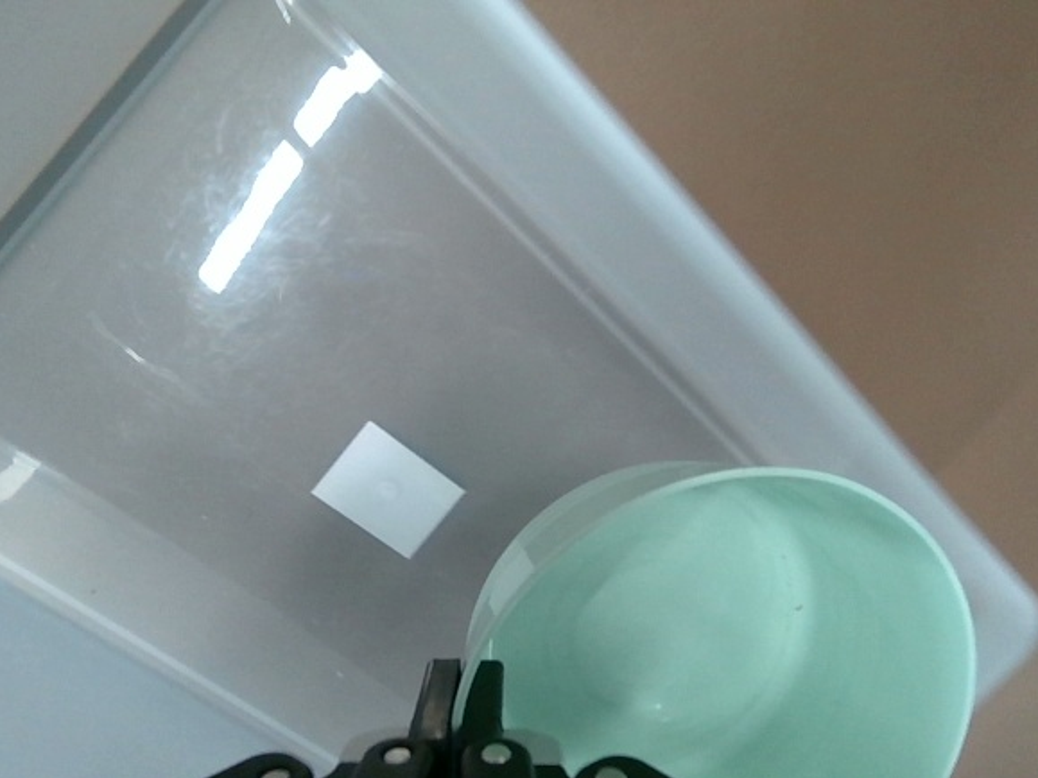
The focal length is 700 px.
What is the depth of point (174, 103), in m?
0.22
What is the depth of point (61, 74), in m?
0.19
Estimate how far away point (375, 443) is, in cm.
25.8
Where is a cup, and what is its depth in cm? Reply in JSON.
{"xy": [755, 631], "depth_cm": 19.5}
